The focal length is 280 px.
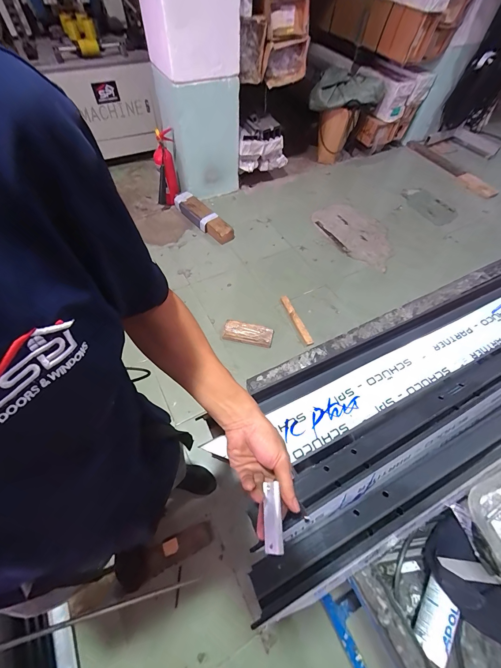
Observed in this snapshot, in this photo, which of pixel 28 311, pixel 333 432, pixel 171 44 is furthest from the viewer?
pixel 171 44

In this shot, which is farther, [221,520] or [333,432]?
[221,520]

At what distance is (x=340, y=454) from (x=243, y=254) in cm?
173.7

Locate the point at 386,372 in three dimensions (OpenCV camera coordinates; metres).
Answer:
(0.275, 0.077, 0.569)

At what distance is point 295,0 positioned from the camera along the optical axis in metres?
1.763

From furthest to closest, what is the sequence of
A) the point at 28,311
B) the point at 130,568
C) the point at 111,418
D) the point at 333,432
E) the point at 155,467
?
1. the point at 130,568
2. the point at 333,432
3. the point at 155,467
4. the point at 111,418
5. the point at 28,311

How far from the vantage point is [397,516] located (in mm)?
435

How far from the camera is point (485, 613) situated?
0.454 m

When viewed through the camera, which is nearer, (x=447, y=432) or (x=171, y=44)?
(x=447, y=432)

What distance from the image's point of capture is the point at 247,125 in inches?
84.56

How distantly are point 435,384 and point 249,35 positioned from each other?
7.648 ft

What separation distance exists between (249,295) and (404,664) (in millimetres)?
1636

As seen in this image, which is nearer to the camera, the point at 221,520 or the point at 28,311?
the point at 28,311

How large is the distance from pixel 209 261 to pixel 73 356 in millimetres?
1934

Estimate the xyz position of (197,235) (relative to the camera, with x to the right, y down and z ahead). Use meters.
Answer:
(-0.392, -0.728, 2.075)

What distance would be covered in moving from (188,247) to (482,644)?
2.170 meters

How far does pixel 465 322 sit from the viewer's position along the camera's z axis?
653 millimetres

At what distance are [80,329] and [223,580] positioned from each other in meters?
1.263

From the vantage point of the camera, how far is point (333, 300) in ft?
5.760

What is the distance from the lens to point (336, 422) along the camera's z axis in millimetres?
513

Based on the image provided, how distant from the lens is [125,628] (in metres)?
1.003

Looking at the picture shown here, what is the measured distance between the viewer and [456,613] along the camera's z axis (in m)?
0.464

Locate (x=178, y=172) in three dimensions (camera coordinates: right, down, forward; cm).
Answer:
(-56.9, -127.6, 221.8)
